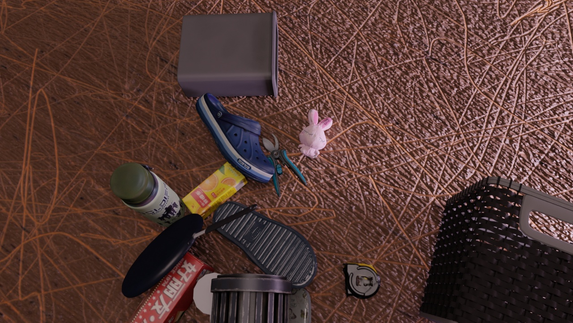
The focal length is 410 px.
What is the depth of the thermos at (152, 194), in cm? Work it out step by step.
Opposite edges: (118, 166), (175, 221)
Real size across the view ≈ 15.4 cm
Size in pixels = √((175 - 118)² + (221 - 166)²) = 79 px
Depth = focal length · real size / size in pixels = 410 · 15.4 / 79 = 79.9 cm
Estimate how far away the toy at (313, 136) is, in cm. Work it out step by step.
Opposite edges: (328, 117), (311, 158)
Real size across the view ≈ 10.1 cm
Size in pixels = √((328 - 311)² + (158 - 117)²) = 44 px
Depth = focal length · real size / size in pixels = 410 · 10.1 / 44 = 94.1 cm
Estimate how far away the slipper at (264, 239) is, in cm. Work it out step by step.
Opposite edges: (212, 217), (316, 269)
Real size across the view ≈ 23.9 cm
Size in pixels = √((316 - 212)² + (269 - 217)²) = 116 px
Depth = focal length · real size / size in pixels = 410 · 23.9 / 116 = 84.5 cm
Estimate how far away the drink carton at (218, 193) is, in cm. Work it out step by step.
Opposite edges: (190, 212), (237, 170)
Real size across the view ≈ 13.7 cm
Size in pixels = √((237 - 190)² + (212 - 170)²) = 63 px
Depth = focal length · real size / size in pixels = 410 · 13.7 / 63 = 89.2 cm
